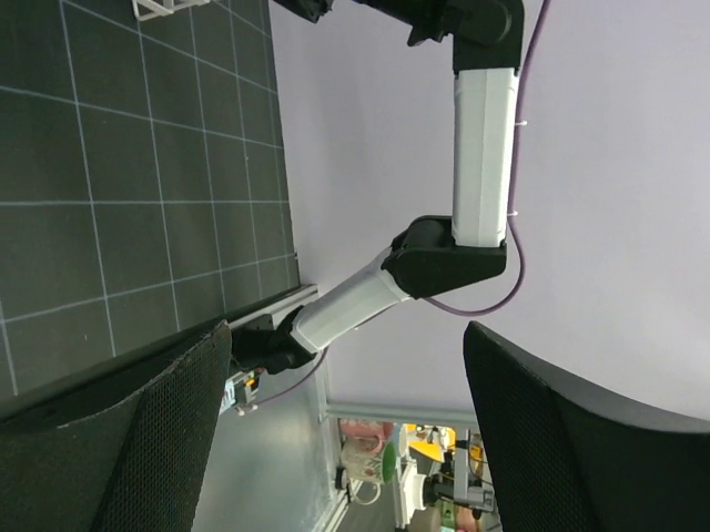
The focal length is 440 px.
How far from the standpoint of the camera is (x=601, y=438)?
6.3cm

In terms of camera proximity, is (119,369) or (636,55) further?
(636,55)

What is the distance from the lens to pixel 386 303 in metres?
0.541

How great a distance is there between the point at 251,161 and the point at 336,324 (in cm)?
36.9

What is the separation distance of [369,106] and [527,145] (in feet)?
1.035

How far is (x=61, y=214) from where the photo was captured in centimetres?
45.3

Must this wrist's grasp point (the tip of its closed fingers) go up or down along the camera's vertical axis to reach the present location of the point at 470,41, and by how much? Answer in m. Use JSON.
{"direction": "up", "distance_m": 0.210}

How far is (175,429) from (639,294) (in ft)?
2.853

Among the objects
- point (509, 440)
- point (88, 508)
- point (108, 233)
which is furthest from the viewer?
point (108, 233)

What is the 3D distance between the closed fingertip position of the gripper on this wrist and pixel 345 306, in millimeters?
421

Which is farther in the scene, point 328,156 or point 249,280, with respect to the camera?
point 328,156

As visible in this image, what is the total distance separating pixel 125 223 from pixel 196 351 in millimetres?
491

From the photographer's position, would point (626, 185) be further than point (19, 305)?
Yes

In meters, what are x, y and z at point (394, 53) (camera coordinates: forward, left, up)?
(0.845, -0.075, 0.420)

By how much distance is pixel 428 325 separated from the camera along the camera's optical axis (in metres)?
0.926

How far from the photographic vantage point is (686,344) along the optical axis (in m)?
0.758

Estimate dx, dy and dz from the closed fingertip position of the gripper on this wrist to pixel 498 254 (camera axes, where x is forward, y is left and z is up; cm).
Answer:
(30.1, -15.1, 3.3)

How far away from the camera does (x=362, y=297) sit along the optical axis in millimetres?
551

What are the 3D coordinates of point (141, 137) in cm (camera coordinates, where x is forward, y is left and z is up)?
(55.4, 27.5, 16.7)

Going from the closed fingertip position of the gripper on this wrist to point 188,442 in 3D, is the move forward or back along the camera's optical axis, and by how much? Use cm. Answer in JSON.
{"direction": "back", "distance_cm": 4.8}

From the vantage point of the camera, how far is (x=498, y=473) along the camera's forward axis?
10.6 centimetres

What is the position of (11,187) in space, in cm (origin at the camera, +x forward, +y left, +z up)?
(40.9, 32.7, 7.7)

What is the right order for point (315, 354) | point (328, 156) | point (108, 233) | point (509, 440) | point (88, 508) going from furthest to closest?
1. point (328, 156)
2. point (315, 354)
3. point (108, 233)
4. point (509, 440)
5. point (88, 508)

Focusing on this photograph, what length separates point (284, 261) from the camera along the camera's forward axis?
881 mm

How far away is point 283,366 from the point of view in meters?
0.645

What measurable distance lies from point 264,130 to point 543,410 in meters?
0.827

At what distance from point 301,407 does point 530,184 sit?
24.97 inches
